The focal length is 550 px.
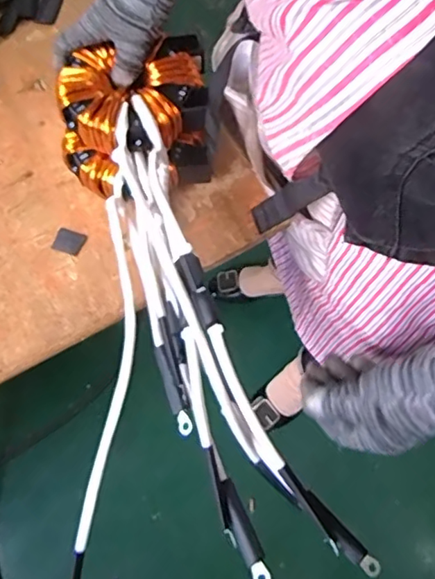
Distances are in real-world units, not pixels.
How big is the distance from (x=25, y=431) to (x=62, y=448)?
8.4cm

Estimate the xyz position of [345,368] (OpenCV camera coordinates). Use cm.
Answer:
(10.9, 6.3, 48.2)

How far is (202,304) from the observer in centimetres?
45.3

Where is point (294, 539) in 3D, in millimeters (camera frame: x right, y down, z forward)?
(163, 506, 1252)

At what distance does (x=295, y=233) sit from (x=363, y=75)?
12.67 inches

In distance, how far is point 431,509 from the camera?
126.6 centimetres

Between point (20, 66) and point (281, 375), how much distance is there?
30.79 inches

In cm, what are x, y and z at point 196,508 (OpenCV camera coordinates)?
(-3.9, 42.1, 118.5)

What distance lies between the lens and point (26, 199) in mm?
569

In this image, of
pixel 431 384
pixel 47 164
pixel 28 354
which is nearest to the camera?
pixel 431 384

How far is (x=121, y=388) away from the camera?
50.9 centimetres

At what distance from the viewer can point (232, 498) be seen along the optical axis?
1.555 ft

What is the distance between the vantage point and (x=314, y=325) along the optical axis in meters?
0.66

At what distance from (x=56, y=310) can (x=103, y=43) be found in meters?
0.26

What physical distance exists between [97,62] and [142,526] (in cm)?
92.7

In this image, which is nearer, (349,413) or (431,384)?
(431,384)

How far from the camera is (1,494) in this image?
1.18 metres

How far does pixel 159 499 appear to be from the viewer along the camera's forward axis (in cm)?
117.4

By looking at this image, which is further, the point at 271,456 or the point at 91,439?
the point at 91,439

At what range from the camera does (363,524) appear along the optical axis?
4.144 ft

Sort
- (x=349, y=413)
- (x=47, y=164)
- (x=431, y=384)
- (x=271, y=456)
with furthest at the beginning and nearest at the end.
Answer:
(x=47, y=164) > (x=271, y=456) > (x=349, y=413) > (x=431, y=384)

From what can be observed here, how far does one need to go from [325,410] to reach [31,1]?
595 millimetres

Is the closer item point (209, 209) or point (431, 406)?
point (431, 406)
